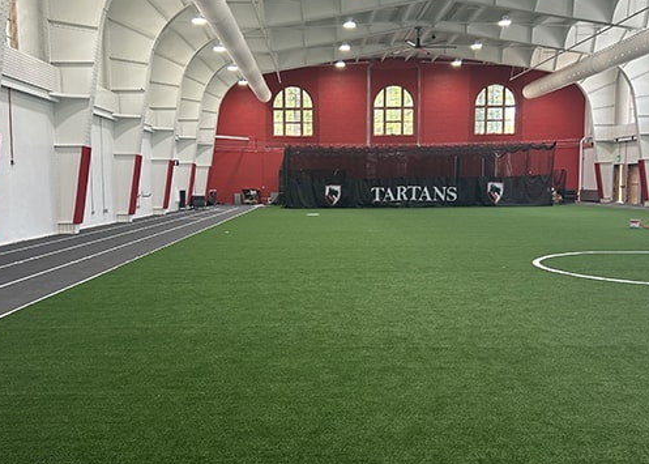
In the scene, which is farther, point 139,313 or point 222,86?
point 222,86

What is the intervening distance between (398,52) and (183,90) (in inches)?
575

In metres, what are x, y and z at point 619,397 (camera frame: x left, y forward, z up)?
(-2.07, 4.25, -1.17)

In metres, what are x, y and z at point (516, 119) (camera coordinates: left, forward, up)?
(-13.45, 42.97, 7.85)

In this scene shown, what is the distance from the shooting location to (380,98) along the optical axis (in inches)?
1680

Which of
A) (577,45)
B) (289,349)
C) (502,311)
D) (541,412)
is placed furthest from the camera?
(577,45)

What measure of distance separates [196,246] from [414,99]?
30.8 meters

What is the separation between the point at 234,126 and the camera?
42412 millimetres

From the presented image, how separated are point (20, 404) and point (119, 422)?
86cm

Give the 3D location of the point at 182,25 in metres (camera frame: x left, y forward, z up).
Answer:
(6.52, 28.01, 9.42)

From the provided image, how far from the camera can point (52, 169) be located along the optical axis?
61.2 ft

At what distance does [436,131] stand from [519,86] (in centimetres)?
666

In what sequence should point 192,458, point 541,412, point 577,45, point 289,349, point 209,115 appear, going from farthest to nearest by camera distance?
point 209,115 > point 577,45 > point 289,349 > point 541,412 > point 192,458

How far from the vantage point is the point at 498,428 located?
3732mm

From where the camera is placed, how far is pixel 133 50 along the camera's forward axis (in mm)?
23740

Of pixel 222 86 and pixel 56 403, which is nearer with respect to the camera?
pixel 56 403

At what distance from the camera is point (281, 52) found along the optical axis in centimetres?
3768

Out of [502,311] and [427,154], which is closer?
[502,311]

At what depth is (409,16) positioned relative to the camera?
3343 cm

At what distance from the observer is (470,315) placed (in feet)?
22.6

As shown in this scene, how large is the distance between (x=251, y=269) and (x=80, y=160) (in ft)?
34.7

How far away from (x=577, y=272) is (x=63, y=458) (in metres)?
8.70

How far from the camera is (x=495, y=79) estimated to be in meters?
42.8
